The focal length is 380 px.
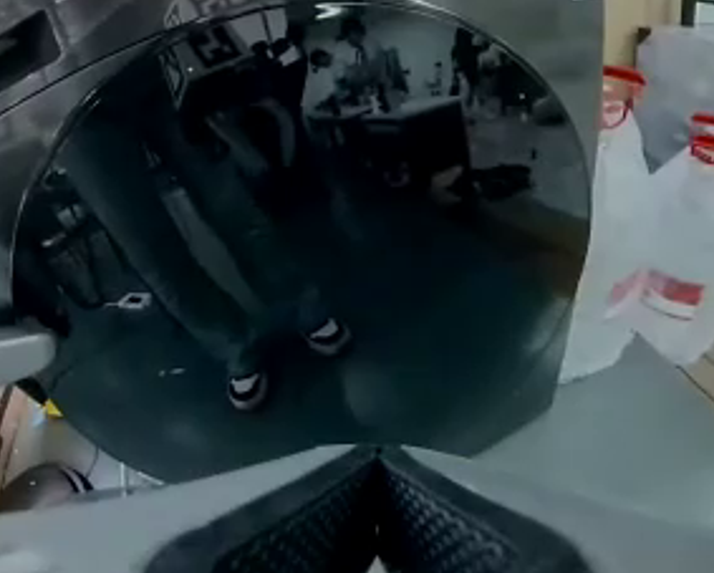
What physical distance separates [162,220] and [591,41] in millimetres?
362

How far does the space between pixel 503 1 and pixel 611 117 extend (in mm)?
363

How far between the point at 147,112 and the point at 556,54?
0.29 m

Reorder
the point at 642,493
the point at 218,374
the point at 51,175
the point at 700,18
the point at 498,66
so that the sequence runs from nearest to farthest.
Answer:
the point at 51,175 → the point at 498,66 → the point at 218,374 → the point at 642,493 → the point at 700,18

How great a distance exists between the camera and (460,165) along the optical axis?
0.27m

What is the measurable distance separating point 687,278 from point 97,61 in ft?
2.96

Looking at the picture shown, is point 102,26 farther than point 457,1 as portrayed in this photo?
No

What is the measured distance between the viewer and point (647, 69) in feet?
3.27

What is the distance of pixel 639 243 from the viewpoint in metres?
0.49

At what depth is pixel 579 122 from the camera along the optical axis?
291 mm

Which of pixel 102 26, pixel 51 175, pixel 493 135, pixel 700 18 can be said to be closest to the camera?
pixel 102 26

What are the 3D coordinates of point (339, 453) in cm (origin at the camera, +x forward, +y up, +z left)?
(10.3, -4.7, 0.5)

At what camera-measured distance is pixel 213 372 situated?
1.049ft

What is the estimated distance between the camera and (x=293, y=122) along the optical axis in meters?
0.22

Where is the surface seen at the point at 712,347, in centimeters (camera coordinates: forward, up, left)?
(70.9, -16.5, -86.5)

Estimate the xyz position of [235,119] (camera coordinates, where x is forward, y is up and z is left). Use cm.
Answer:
(21.1, 9.9, 7.4)

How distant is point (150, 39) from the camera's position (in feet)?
0.57

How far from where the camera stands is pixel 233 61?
0.19 metres

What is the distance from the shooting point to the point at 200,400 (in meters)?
0.33

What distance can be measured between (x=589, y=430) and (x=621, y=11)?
132.5 cm

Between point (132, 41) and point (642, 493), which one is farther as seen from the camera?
point (642, 493)

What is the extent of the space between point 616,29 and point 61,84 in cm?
151.8

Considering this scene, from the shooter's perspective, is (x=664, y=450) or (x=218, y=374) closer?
(x=218, y=374)
